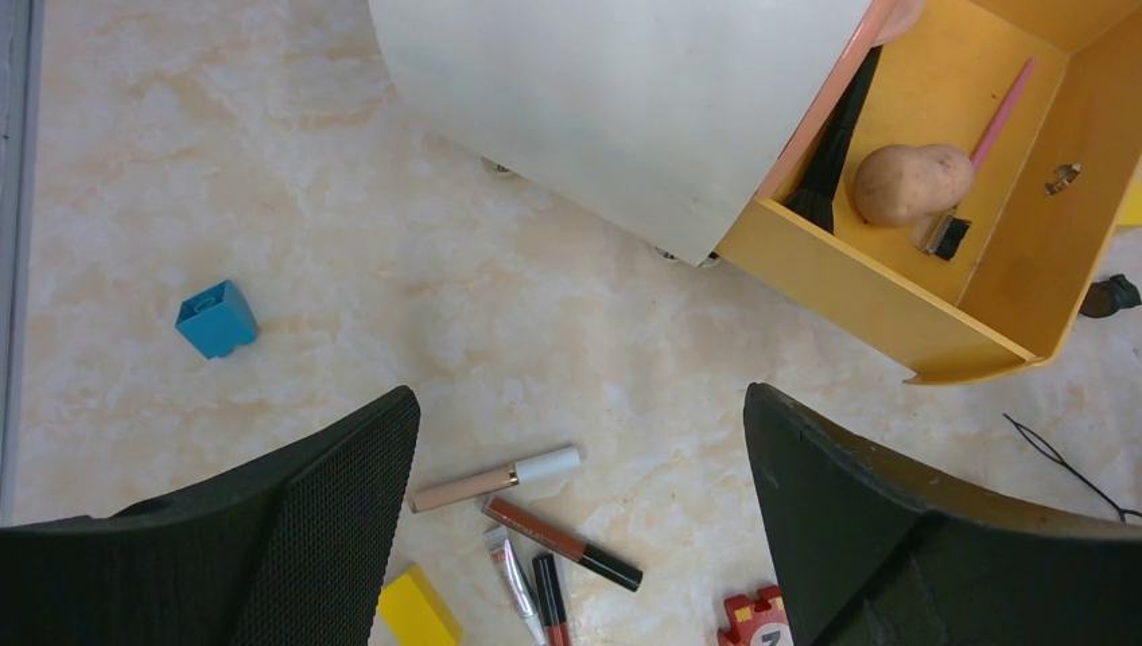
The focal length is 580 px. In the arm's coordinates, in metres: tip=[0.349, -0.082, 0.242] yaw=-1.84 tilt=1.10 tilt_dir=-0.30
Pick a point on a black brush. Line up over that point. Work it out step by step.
Black brush: at (811, 201)
Where the gripper would land: (563, 436)
Offset right in the picture ≈ 0.117 m
Offset up in the picture ≈ 0.108 m
Picture right, in the arm's axes = (cos(yaw), sin(yaw)) = (cos(-1.84), sin(-1.84)) = (-0.266, -0.964)
Picture up, in the arm's axes = (-sin(yaw), cos(yaw)) = (0.964, -0.266)
Move = offset right × picture right + offset up × picture up = 0.117 × (-0.266, -0.964) + 0.108 × (0.964, -0.266) = (0.073, -0.142) m
Goal = tip + move = (0.349, -0.082) + (0.073, -0.142) = (0.422, -0.224) m
Length of the move = √(0.073² + (-0.142)²) = 0.160 m
Lined up before moving (within 0.02 m)? 0.160 ≥ 0.02, so no
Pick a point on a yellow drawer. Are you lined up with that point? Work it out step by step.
Yellow drawer: at (1029, 242)
Where the gripper would land: (563, 436)
Offset right in the picture ≈ 0.210 m
Offset up in the picture ≈ 0.082 m
Picture right, in the arm's axes = (cos(yaw), sin(yaw)) = (cos(-1.84), sin(-1.84)) = (-0.266, -0.964)
Picture up, in the arm's axes = (-sin(yaw), cos(yaw)) = (0.964, -0.266)
Move = offset right × picture right + offset up × picture up = 0.210 × (-0.266, -0.964) + 0.082 × (0.964, -0.266) = (0.023, -0.224) m
Goal = tip + move = (0.349, -0.082) + (0.023, -0.224) = (0.372, -0.306) m
Length of the move = √(0.023² + (-0.224)²) = 0.225 m
Lined up (within 0.02 m)? 0.225 ≥ 0.02, so no
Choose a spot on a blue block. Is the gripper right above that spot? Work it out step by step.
Blue block: at (216, 323)
Where the gripper would land: (563, 436)
Offset right in the picture ≈ -0.207 m
Offset up in the picture ≈ 0.064 m
Picture right, in the arm's axes = (cos(yaw), sin(yaw)) = (cos(-1.84), sin(-1.84)) = (-0.266, -0.964)
Picture up, in the arm's axes = (-sin(yaw), cos(yaw)) = (0.964, -0.266)
Move = offset right × picture right + offset up × picture up = -0.207 × (-0.266, -0.964) + 0.064 × (0.964, -0.266) = (0.117, 0.183) m
Goal = tip + move = (0.349, -0.082) + (0.117, 0.183) = (0.466, 0.101) m
Length of the move = √(0.117² + 0.183²) = 0.217 m
Lined up (within 0.02 m)? 0.217 ≥ 0.02, so no
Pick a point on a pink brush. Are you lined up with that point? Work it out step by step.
Pink brush: at (997, 124)
Where the gripper would land: (563, 436)
Offset right in the picture ≈ 0.226 m
Offset up in the picture ≈ 0.158 m
Picture right, in the arm's axes = (cos(yaw), sin(yaw)) = (cos(-1.84), sin(-1.84)) = (-0.266, -0.964)
Picture up, in the arm's axes = (-sin(yaw), cos(yaw)) = (0.964, -0.266)
Move = offset right × picture right + offset up × picture up = 0.226 × (-0.266, -0.964) + 0.158 × (0.964, -0.266) = (0.092, -0.260) m
Goal = tip + move = (0.349, -0.082) + (0.092, -0.260) = (0.441, -0.342) m
Length of the move = √(0.092² + (-0.260)²) = 0.276 m
Lined up (within 0.02 m)? 0.276 ≥ 0.02, so no
